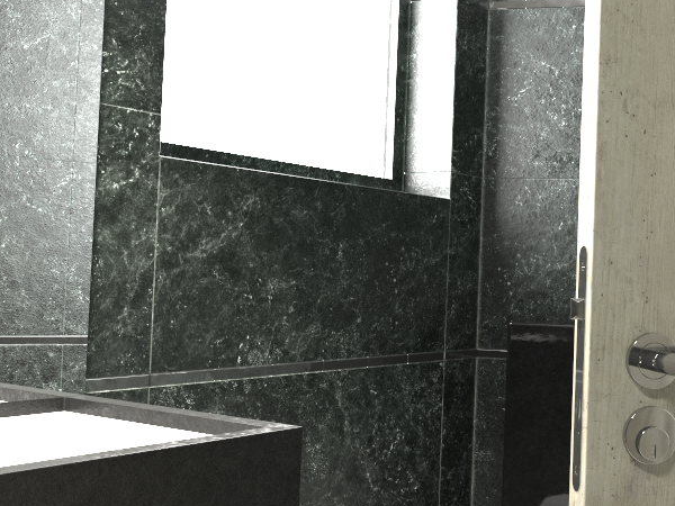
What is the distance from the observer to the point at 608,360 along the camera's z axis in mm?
1034

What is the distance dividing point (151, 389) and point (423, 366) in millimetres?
951

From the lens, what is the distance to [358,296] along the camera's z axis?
106 inches

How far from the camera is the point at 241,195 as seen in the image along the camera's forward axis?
2386 mm

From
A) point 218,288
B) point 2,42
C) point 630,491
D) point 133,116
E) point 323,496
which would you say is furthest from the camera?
point 323,496

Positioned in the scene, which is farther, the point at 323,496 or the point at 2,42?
the point at 323,496

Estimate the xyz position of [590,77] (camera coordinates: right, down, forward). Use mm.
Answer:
(278, -197, 1063)

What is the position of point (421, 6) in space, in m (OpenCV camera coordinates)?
(0.26, -0.78, 3.11)

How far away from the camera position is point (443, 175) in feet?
9.92

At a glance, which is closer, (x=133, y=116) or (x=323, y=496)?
(x=133, y=116)

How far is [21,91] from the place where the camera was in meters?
1.94

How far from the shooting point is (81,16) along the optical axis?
202 cm

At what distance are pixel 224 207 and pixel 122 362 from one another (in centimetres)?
42

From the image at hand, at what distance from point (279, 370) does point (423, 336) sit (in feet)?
1.90

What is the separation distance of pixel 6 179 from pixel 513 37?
5.70ft

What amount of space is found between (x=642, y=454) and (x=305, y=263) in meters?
1.59

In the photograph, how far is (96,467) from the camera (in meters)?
1.38

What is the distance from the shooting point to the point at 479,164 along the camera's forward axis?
123 inches

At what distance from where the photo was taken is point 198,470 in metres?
1.50

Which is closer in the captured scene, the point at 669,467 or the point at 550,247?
the point at 669,467

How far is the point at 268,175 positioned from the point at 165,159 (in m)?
0.30

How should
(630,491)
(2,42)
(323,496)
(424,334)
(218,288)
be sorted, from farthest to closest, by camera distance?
(424,334)
(323,496)
(218,288)
(2,42)
(630,491)

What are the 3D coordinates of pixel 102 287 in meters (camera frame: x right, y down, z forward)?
(-0.46, 0.07, 2.12)
